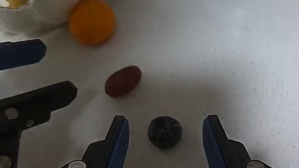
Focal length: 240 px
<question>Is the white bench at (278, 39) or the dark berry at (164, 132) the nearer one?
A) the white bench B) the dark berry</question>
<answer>B</answer>
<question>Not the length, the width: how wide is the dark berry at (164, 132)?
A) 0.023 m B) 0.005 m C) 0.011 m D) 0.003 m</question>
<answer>A</answer>
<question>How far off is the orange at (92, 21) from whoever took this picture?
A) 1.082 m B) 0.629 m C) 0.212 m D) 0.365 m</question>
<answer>C</answer>
